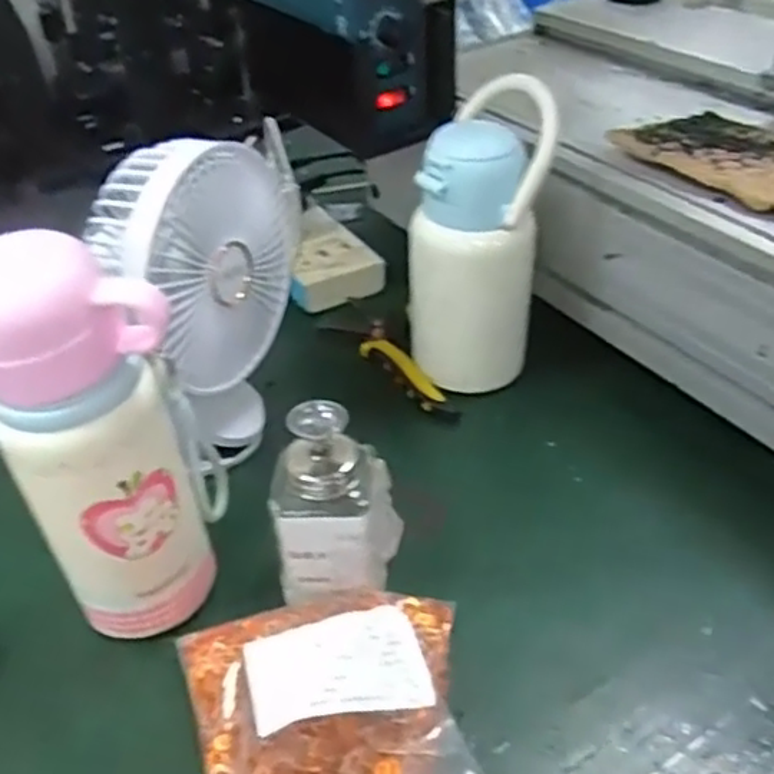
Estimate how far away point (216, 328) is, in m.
0.466
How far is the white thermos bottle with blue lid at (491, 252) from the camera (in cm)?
55.4
